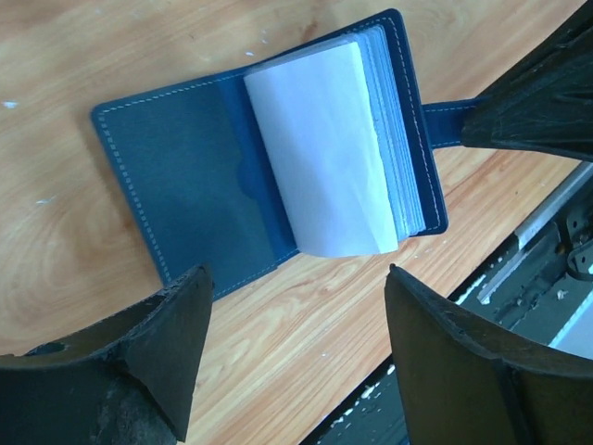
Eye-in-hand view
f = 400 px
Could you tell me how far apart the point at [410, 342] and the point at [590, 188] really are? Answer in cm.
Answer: 34.3 cm
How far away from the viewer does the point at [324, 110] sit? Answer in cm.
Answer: 17.5 cm
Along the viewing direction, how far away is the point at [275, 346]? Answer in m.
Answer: 0.232 m
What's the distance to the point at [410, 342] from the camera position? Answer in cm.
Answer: 11.4 cm
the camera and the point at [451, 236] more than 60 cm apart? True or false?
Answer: false
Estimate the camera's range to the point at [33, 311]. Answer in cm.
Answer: 17.4 cm
